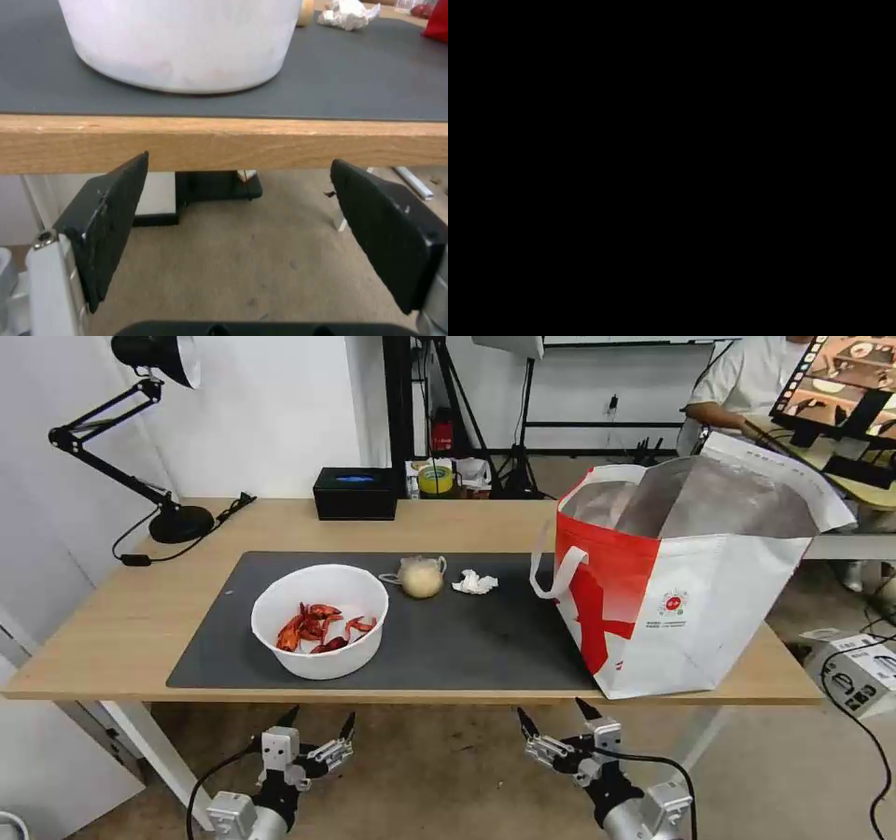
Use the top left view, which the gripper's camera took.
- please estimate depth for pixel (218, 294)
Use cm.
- I'd say 87.8 cm.
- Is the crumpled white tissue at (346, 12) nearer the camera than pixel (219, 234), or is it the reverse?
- It looks like the crumpled white tissue at (346, 12) is nearer.
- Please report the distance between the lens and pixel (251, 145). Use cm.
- Approximately 14.9 cm.
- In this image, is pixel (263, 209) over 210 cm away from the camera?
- No.
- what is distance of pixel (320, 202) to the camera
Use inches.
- Approximately 50.8 in.
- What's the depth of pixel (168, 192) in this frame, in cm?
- The camera is 103.4 cm from pixel (168, 192).
